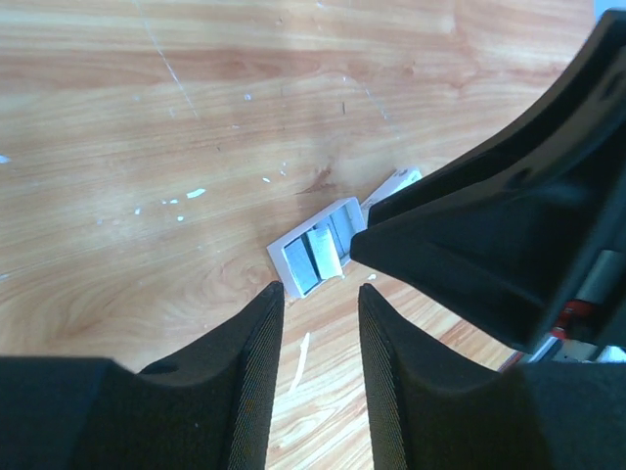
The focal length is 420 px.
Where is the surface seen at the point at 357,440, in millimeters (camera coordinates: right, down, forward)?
(28, 127, 260)

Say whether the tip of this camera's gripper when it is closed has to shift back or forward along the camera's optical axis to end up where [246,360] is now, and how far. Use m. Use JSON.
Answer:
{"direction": "back", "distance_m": 0.068}

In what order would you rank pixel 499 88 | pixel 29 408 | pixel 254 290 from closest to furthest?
pixel 29 408 < pixel 254 290 < pixel 499 88

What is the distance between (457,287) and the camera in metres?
0.162

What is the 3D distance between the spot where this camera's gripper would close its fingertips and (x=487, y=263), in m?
0.060

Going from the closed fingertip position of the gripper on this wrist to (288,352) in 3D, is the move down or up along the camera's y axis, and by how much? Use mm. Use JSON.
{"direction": "down", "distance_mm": 42}

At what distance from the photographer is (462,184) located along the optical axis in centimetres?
17.0

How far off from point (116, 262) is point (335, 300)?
0.402 ft

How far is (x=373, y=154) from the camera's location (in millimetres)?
263

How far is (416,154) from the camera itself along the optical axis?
0.960 feet

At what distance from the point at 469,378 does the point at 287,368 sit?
167mm

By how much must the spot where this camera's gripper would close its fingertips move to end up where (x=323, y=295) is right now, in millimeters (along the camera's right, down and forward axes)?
(4, 14, 90)

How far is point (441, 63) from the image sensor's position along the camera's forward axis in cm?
31.0

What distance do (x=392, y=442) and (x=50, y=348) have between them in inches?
5.34

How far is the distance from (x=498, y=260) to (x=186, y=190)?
13.0 centimetres

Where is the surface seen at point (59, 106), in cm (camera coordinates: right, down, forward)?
(-9.2, -4.7, 15.4)

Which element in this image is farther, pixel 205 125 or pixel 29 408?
pixel 205 125

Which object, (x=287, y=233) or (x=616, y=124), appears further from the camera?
(x=287, y=233)

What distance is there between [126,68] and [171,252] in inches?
2.99

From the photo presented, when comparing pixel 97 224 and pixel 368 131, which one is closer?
pixel 97 224

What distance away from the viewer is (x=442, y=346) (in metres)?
0.090

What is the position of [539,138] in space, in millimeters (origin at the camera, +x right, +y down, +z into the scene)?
(81, -34, 148)

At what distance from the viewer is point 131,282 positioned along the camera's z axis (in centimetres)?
17.2

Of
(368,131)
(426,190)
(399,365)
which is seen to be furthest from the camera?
(368,131)

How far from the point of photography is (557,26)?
452 millimetres

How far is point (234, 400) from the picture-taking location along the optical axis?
0.222 feet

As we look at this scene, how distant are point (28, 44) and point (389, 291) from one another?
22.3 centimetres
